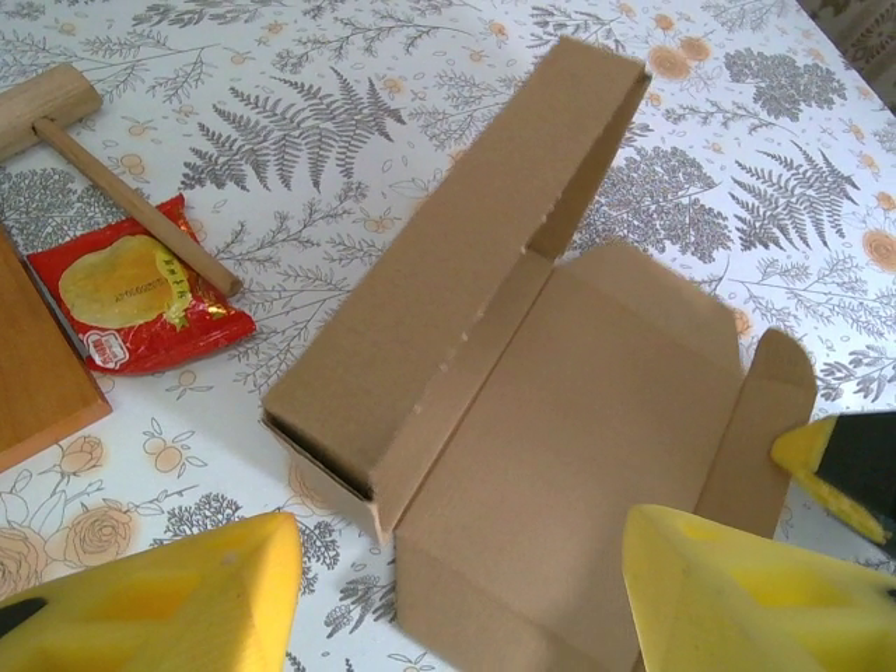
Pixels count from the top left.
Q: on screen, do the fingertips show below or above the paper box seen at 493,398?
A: below
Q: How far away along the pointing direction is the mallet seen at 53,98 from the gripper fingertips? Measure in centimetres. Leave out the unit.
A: 26.5
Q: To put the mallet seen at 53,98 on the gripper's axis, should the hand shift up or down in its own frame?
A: up
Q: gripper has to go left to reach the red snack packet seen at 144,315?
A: yes
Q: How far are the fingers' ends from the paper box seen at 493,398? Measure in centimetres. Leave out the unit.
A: 22.1
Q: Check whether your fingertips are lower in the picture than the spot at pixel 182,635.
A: no
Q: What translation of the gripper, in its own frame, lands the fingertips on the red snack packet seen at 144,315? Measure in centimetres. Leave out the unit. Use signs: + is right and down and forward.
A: -15.5, 3.6, 17.5
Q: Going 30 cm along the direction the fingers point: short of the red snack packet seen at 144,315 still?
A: no
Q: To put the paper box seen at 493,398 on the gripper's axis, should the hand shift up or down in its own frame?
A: down
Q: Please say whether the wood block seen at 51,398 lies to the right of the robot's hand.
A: no
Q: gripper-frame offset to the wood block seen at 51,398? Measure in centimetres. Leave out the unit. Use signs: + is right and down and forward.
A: -18.9, 6.3, 14.3
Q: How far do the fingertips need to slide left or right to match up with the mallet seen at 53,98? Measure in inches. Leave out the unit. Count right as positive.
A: -9.0
